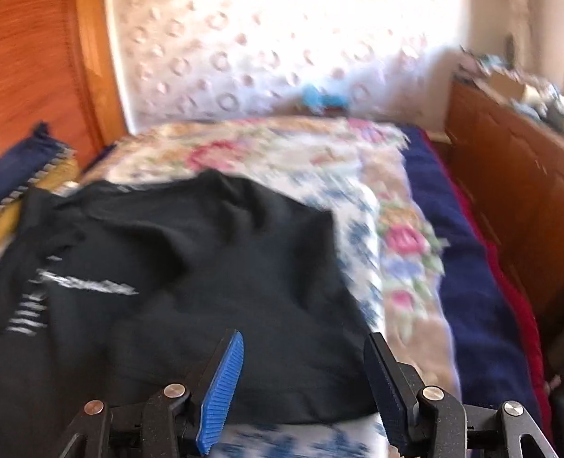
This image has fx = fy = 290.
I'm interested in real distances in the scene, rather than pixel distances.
distance from the spot at pixel (286, 99) to the spot at pixel (453, 181) is roughly 137 centimeters
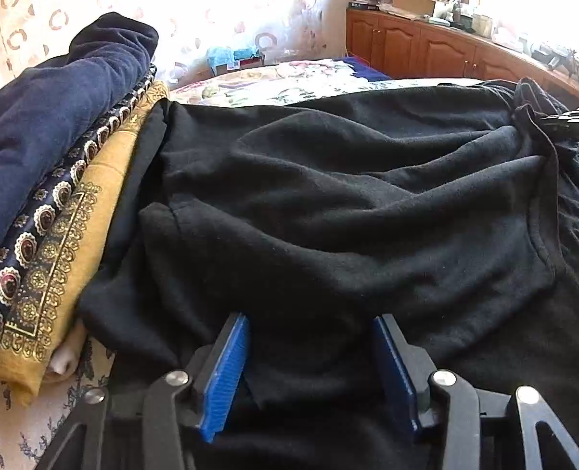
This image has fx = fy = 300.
distance from the spot at pixel (474, 119) to the spot at pixel (191, 398) is roughly 29 centimeters
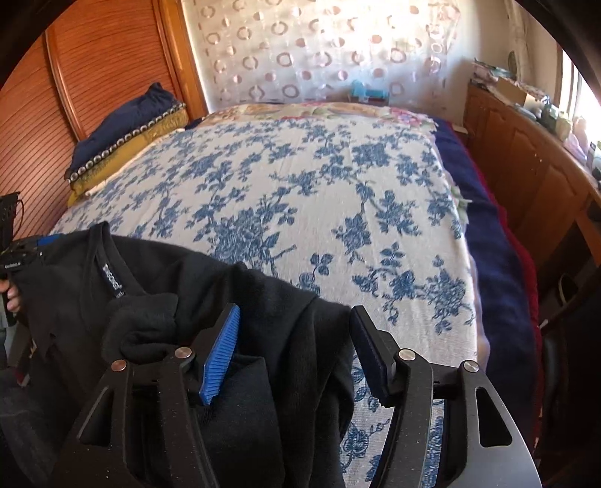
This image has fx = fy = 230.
distance from the spot at pixel (142, 133) to the spot at pixel (143, 208) is roughly 25 centimeters
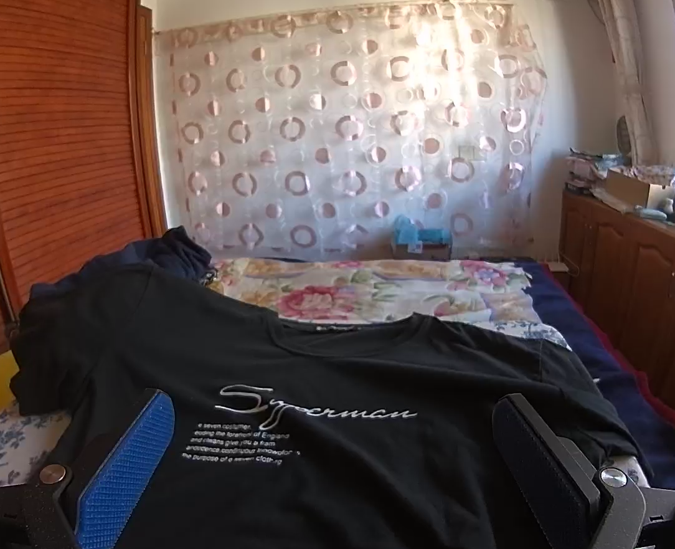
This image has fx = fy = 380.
distance from the spot at pixel (271, 394) to the spot at pixel (337, 373) is roughly 8 centimeters
